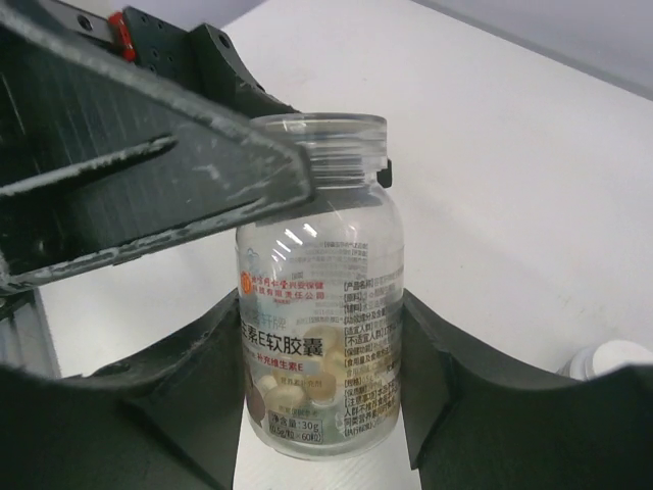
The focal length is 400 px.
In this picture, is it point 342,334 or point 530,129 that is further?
point 530,129

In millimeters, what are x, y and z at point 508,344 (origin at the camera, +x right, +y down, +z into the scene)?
(157, 84, 343)

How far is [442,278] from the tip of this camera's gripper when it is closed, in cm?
26.5

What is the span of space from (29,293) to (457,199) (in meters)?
0.542

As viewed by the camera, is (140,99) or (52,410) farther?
(140,99)

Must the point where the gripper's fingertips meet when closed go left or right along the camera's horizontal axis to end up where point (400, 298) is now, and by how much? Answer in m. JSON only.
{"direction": "right", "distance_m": 0.023}

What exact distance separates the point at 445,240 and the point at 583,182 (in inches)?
6.16

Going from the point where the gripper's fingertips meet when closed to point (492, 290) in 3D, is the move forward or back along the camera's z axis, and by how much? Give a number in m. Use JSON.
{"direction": "forward", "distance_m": 0.222}

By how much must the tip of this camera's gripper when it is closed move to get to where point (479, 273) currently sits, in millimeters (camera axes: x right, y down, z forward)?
(147, 7, 234)

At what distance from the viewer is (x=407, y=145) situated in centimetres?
48.9

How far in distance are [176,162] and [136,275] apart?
435 millimetres

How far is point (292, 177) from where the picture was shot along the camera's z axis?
3.44 inches

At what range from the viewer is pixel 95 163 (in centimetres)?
9.9

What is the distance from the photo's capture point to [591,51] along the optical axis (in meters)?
0.503

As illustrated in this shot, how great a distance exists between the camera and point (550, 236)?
1.266 feet

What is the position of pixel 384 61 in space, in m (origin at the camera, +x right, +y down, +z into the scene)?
(0.083, -0.277, 0.587)

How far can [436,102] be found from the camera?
51.8 centimetres

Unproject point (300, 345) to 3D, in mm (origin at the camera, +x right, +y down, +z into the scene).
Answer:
(-7, 25, 103)

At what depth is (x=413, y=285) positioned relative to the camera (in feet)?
1.286

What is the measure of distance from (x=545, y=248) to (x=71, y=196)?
1.286 feet

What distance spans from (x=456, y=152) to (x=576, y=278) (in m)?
0.192

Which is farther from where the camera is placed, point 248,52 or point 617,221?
point 248,52

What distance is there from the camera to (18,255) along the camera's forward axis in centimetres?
9.9

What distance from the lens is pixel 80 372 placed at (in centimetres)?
42.5

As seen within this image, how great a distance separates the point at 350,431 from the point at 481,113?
47.5cm

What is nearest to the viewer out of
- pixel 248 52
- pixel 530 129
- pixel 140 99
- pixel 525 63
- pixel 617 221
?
pixel 140 99

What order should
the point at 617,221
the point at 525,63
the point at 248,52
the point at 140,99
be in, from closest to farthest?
the point at 140,99 < the point at 617,221 < the point at 525,63 < the point at 248,52
